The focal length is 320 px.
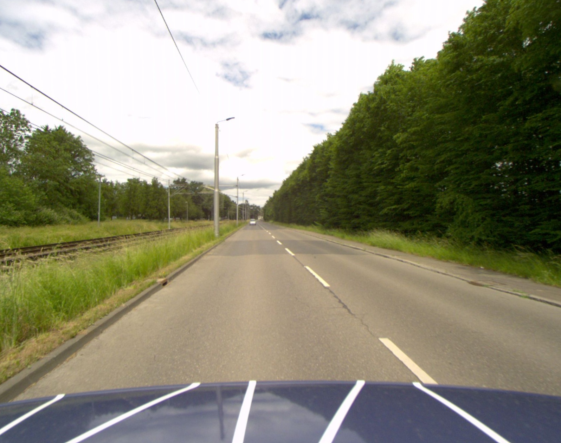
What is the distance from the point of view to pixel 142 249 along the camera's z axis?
27.5 ft

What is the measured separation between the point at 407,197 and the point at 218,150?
1351cm

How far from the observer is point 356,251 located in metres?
16.9

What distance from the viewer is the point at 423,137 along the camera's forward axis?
19.6 metres

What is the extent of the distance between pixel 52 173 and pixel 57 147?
20.5 feet

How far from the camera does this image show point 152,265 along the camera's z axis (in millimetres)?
8474

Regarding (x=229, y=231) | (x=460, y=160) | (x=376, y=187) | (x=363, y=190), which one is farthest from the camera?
(x=229, y=231)

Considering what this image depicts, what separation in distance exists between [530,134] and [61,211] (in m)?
42.7

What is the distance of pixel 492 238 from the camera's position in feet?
47.1

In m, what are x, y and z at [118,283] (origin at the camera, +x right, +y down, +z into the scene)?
(-3.61, 1.37, 6.79)

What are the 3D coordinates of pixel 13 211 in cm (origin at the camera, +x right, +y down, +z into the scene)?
(-2490, -92, 2765)

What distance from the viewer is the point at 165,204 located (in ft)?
224

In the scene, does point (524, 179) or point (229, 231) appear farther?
point (229, 231)

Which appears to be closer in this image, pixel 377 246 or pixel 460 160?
pixel 460 160

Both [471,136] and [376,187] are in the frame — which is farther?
[376,187]

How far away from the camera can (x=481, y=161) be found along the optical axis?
13.4 meters

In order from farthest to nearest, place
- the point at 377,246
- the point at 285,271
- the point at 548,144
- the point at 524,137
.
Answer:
1. the point at 377,246
2. the point at 524,137
3. the point at 548,144
4. the point at 285,271

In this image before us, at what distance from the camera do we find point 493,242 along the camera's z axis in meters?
13.8

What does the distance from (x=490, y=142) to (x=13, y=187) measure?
39060 millimetres

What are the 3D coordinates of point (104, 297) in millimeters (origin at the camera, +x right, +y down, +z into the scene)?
(-3357, 1444, 5790)

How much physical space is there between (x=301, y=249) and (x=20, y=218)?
29493 millimetres

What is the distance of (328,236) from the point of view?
30.8 m

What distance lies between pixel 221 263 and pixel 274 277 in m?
3.35
